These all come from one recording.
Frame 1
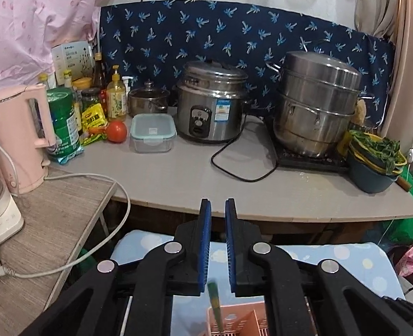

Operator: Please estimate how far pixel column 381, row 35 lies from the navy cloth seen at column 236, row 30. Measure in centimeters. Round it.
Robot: 76 centimetres
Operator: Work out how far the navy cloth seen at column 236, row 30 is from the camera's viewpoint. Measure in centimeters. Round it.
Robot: 78 centimetres
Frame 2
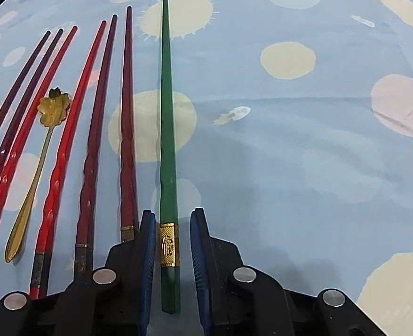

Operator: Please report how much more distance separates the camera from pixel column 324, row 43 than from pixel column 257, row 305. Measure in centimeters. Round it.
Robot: 10 centimetres
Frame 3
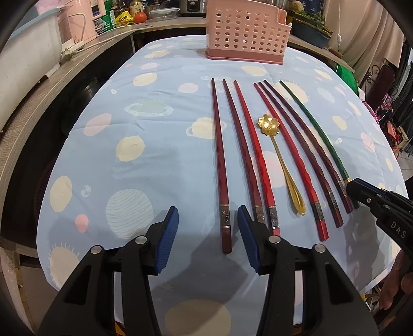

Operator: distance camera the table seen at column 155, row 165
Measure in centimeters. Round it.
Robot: 15 centimetres
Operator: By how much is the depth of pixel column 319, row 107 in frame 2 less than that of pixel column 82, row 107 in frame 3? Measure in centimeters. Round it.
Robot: 22 centimetres
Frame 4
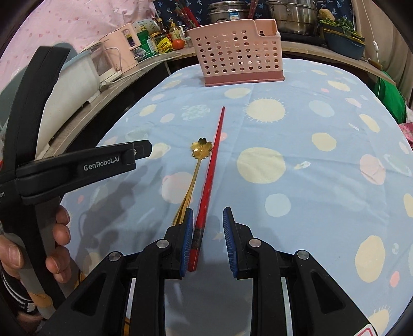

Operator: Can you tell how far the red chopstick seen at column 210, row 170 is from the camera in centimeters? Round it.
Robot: 18 centimetres
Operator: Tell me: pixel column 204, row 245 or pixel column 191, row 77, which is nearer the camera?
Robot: pixel column 204, row 245
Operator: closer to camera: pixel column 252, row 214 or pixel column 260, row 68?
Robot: pixel column 252, row 214
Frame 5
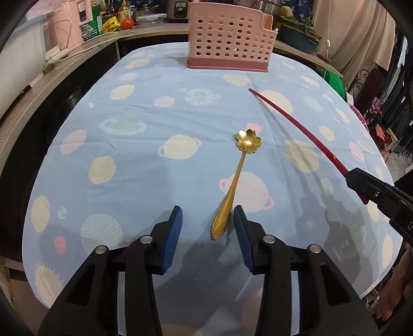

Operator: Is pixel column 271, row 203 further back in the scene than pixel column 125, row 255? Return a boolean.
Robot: true
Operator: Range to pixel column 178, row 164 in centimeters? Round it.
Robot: 15 centimetres
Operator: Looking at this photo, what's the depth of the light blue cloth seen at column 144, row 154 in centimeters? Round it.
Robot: 16 centimetres
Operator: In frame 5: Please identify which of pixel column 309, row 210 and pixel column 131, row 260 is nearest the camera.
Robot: pixel column 131, row 260
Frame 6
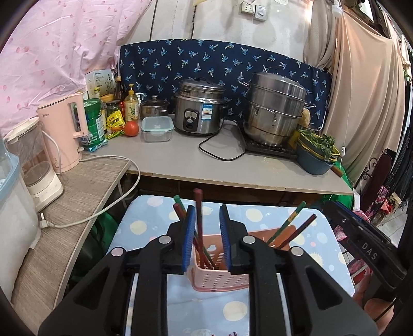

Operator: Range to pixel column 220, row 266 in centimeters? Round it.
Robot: 29 centimetres
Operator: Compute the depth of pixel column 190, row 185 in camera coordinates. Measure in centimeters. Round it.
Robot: 63 centimetres
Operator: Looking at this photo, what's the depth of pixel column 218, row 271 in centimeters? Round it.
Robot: 18 centimetres
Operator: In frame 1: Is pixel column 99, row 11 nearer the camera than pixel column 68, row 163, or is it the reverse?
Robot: pixel column 68, row 163
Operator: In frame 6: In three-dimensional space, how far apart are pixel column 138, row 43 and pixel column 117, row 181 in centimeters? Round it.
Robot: 90 centimetres
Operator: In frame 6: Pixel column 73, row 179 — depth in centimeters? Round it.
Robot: 37 centimetres
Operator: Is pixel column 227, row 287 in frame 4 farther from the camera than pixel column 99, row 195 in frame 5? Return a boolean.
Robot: false
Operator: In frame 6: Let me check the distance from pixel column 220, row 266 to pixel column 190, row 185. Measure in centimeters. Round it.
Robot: 38 centimetres
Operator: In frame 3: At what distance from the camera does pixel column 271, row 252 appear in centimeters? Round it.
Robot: 7 centimetres
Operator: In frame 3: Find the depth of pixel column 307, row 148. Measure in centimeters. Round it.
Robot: 16 centimetres
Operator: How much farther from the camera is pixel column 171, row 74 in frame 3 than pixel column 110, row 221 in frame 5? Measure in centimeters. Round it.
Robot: 12 centimetres
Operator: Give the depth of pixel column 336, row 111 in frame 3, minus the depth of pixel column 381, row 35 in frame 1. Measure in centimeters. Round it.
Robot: -47 centimetres
